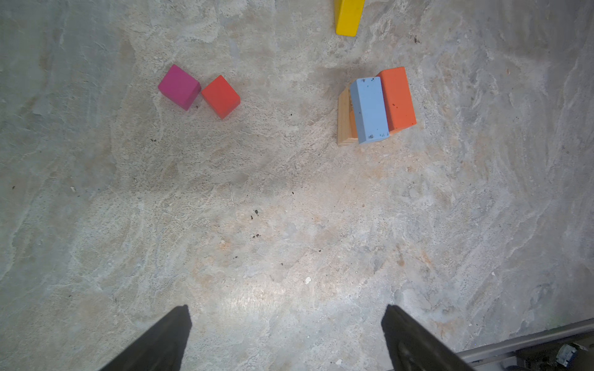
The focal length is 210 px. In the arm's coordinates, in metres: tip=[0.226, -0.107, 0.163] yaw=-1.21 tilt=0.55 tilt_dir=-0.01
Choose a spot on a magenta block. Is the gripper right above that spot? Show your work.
Magenta block: pixel (180, 88)
Going straight down, the gripper lands at: (256, 248)
Error right in the image ~ -0.080 m
Error up in the image ~ 0.164 m
Image right, in the arm's axes = (cos(yaw), sin(yaw)) = (cos(-1.21), sin(-1.21)) = (0.353, -0.936)
Image up, in the arm's axes = (-sin(yaw), cos(yaw)) = (0.936, 0.353)
Move = error right * image right + error up * image up = -0.080 * (0.353, -0.936) + 0.164 * (0.936, 0.353) = (0.125, 0.133) m
Target = tip + move = (0.226, -0.107) + (0.125, 0.133) = (0.351, 0.026) m
Length of the move = sqrt(0.125**2 + 0.133**2) = 0.183 m
Lined up (within 0.02 m)? 0.183 >= 0.02, so no
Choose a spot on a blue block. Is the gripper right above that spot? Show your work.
Blue block: pixel (366, 90)
Going straight down, the gripper lands at: (256, 248)
Error right in the image ~ 0.109 m
Error up in the image ~ 0.160 m
Image right, in the arm's axes = (cos(yaw), sin(yaw)) = (cos(-1.21), sin(-1.21)) = (0.353, -0.936)
Image up, in the arm's axes = (-sin(yaw), cos(yaw)) = (0.936, 0.353)
Move = error right * image right + error up * image up = 0.109 * (0.353, -0.936) + 0.160 * (0.936, 0.353) = (0.188, -0.046) m
Target = tip + move = (0.226, -0.107) + (0.188, -0.046) = (0.414, -0.153) m
Length of the move = sqrt(0.188**2 + (-0.046)**2) = 0.194 m
Lined up (within 0.02 m)? 0.194 >= 0.02, so no
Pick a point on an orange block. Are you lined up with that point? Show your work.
Orange block: pixel (394, 81)
Going straight down, the gripper lands at: (256, 248)
Error right in the image ~ 0.144 m
Error up in the image ~ 0.172 m
Image right, in the arm's axes = (cos(yaw), sin(yaw)) = (cos(-1.21), sin(-1.21)) = (0.353, -0.936)
Image up, in the arm's axes = (-sin(yaw), cos(yaw)) = (0.936, 0.353)
Move = error right * image right + error up * image up = 0.144 * (0.353, -0.936) + 0.172 * (0.936, 0.353) = (0.212, -0.074) m
Target = tip + move = (0.226, -0.107) + (0.212, -0.074) = (0.438, -0.181) m
Length of the move = sqrt(0.212**2 + (-0.074)**2) = 0.225 m
Lined up (within 0.02 m)? 0.225 >= 0.02, so no
